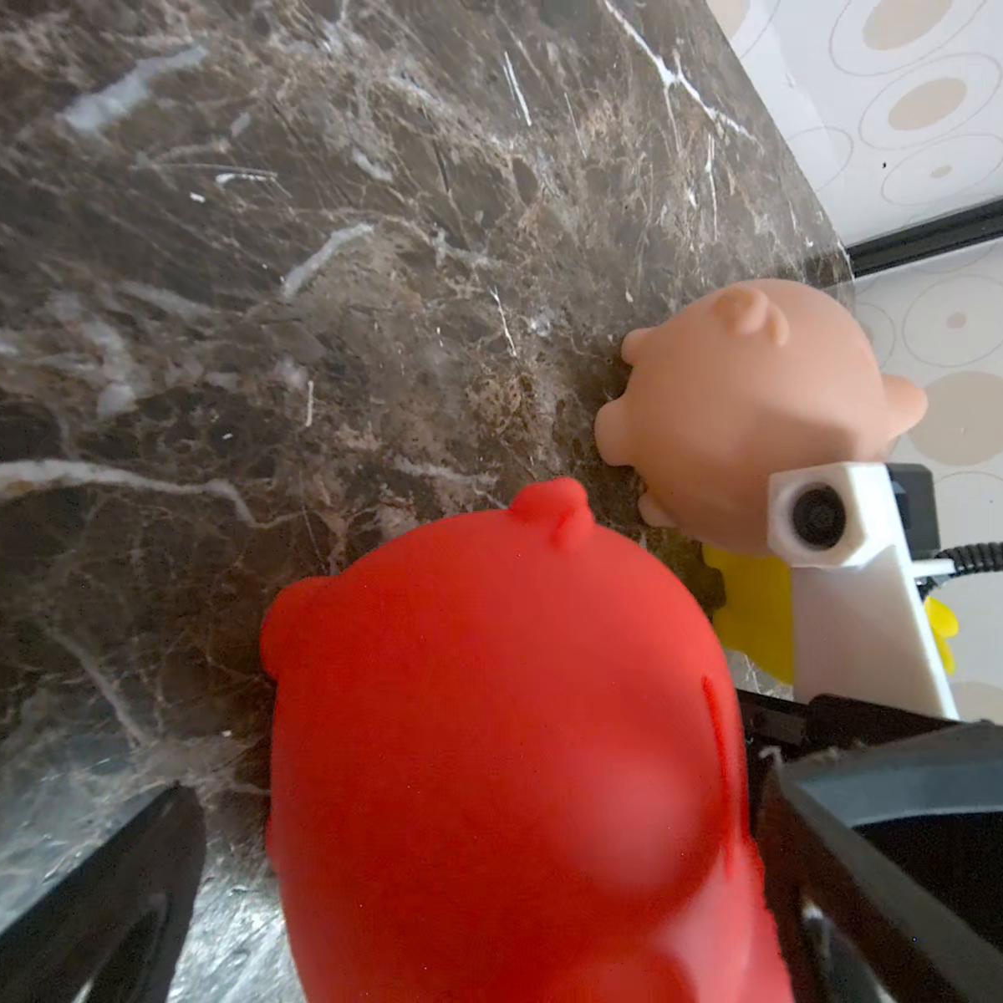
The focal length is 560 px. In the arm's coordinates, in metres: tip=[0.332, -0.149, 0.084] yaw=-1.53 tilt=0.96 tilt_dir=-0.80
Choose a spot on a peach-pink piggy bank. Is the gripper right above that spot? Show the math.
Peach-pink piggy bank: at (756, 394)
Spot straight below the gripper: (478, 819)
Gap right in the picture ~ 0.154 m
Gap up in the picture ~ 0.101 m
Picture right, in the arm's axes = (cos(yaw), sin(yaw)) = (cos(-1.53), sin(-1.53)) = (0.041, -0.999)
Picture up, in the arm's axes = (-sin(yaw), cos(yaw)) = (0.999, 0.041)
Move = gap right * picture right + gap up * picture up = 0.154 * (0.041, -0.999) + 0.101 * (0.999, 0.041) = (0.107, -0.150) m
Target = tip + move = (0.332, -0.149) + (0.107, -0.150) = (0.439, -0.299) m
Length of the move = sqrt(0.107**2 + (-0.150)**2) = 0.184 m
Lined up (within 0.02 m)? 0.184 >= 0.02, so no
